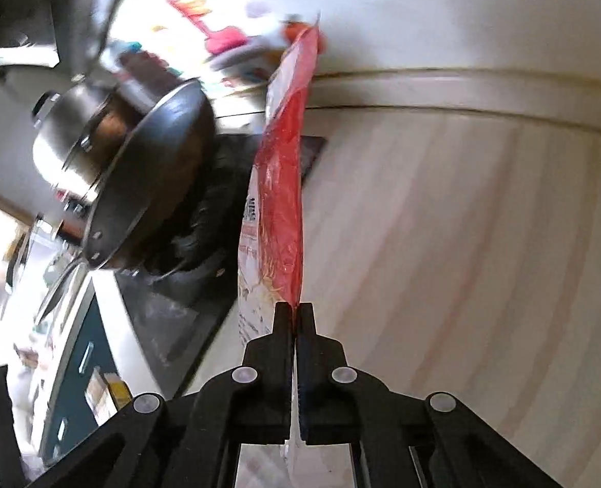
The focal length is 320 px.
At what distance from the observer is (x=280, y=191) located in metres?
0.131

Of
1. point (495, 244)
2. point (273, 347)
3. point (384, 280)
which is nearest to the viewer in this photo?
point (273, 347)

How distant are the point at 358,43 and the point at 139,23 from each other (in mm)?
408

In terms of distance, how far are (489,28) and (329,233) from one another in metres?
0.259

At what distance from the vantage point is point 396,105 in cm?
34.4

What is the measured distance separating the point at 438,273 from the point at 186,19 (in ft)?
1.523

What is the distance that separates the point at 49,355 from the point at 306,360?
1.174 metres

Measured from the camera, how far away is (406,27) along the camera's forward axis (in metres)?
0.226

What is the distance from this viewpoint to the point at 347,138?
391 millimetres

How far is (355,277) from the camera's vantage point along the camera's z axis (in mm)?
300

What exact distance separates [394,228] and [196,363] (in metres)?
0.290

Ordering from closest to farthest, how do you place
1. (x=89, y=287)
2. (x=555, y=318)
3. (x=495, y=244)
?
1. (x=555, y=318)
2. (x=495, y=244)
3. (x=89, y=287)

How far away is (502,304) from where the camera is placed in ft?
0.679

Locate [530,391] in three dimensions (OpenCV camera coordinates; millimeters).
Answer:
(163, 108, 165)

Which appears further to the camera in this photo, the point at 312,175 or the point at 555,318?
the point at 312,175

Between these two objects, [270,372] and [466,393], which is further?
[466,393]

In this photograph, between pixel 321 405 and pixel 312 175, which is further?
pixel 312 175

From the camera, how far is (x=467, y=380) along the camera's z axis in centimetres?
19.9

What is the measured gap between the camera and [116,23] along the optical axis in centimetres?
42.6

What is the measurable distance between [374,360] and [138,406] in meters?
0.221

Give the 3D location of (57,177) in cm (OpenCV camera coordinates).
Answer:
(-53.0, -13.7, 53.6)

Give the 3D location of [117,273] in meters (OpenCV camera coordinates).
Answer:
(-0.455, 0.078, 0.699)

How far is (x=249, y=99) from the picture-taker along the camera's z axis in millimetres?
516
